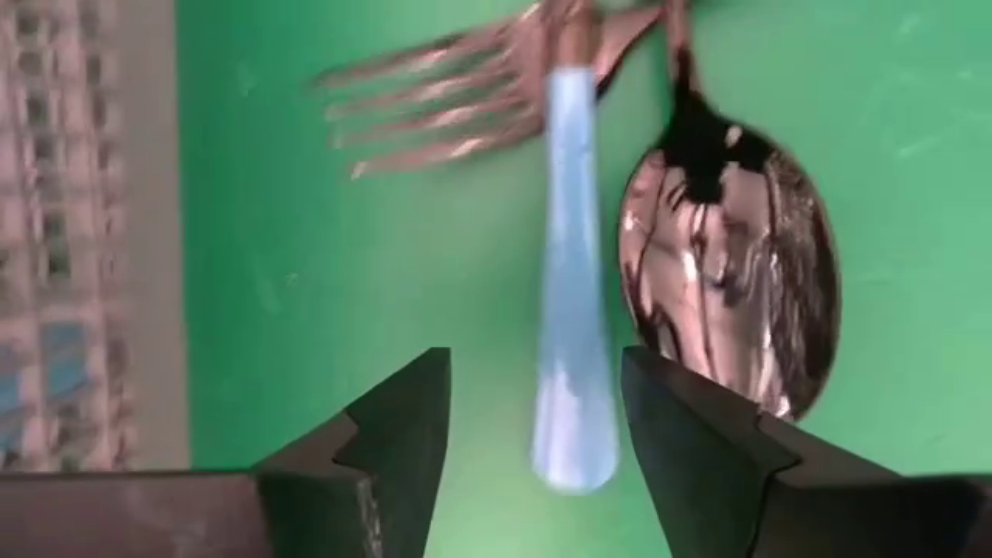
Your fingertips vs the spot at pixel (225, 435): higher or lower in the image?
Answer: Higher
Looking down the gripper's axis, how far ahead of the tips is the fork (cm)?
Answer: 2.5 cm
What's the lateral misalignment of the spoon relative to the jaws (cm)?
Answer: Right 3.6 cm
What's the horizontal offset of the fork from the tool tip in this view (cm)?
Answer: Left 1.4 cm
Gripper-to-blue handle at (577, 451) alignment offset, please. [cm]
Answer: Right 0.9 cm and down 2.5 cm
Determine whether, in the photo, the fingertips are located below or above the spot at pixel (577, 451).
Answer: Above
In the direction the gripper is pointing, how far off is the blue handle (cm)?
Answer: 0.5 cm
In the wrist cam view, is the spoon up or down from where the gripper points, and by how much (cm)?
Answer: Up 2.6 cm
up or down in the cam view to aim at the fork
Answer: Up
